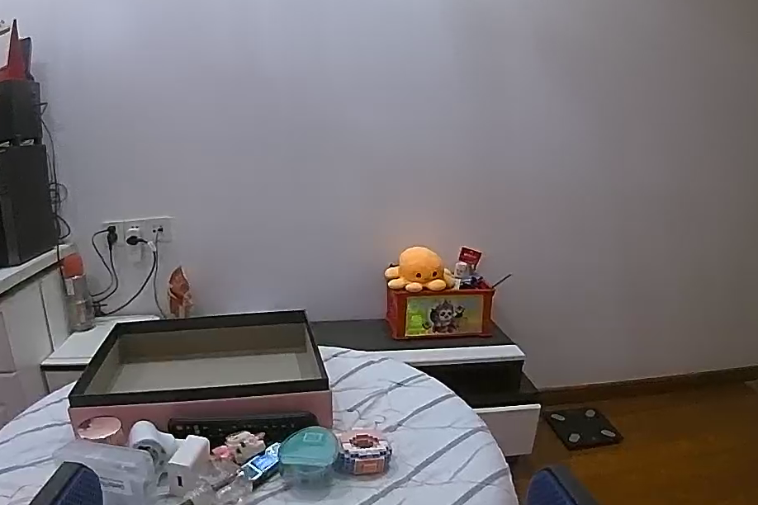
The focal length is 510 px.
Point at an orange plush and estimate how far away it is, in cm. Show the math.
Pixel: (419, 268)
Edges: (386, 270), (443, 268)
Apparent size = √((443 − 386)² + (270 − 268)²) = 57 px
Physical size ≈ 18.2 cm
Depth = focal length × physical size / apparent size = 510 × 18.2 / 57 = 162.8 cm
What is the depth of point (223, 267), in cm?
171.2
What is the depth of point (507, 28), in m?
1.458
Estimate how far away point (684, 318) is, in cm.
182.7
